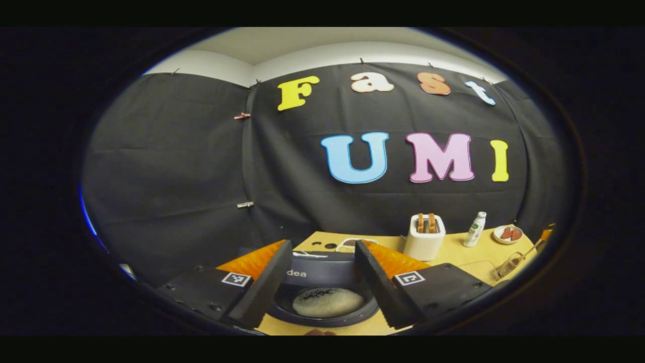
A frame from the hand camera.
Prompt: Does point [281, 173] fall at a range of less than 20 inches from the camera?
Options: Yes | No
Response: No

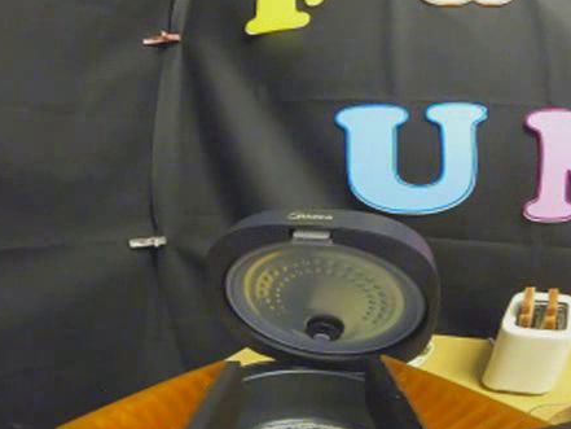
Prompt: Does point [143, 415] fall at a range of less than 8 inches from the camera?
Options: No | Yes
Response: Yes

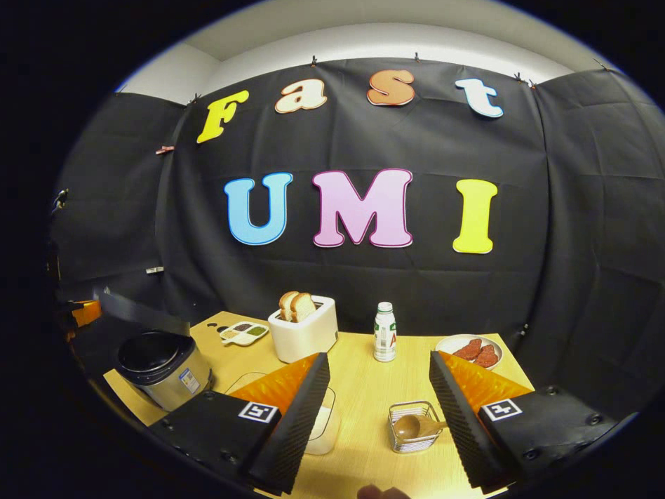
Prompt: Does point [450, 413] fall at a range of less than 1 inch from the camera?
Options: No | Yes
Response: No

